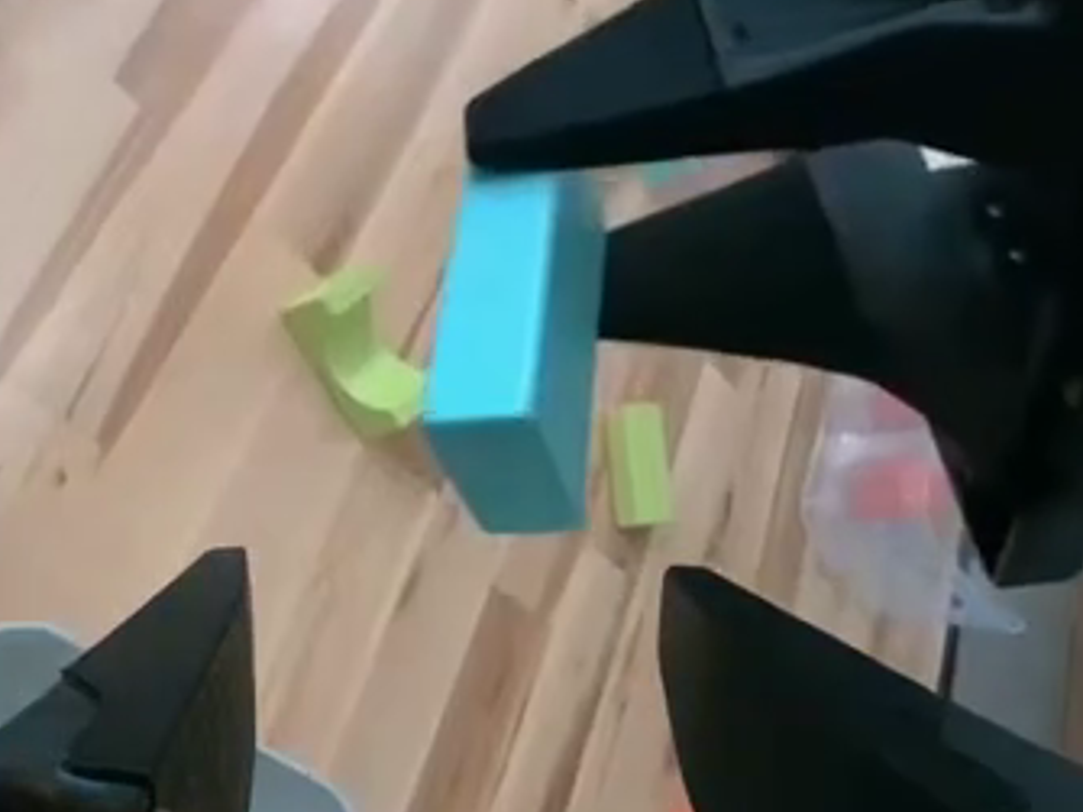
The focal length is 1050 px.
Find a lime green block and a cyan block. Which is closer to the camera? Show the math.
Lime green block: at (638, 438), depth ~ 52.6 cm
Cyan block: at (522, 286), depth ~ 13.5 cm
Compare the depths: 13.5 < 52.6
Closer: cyan block
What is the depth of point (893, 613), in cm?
69.2
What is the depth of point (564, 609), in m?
0.497
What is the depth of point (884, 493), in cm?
61.6
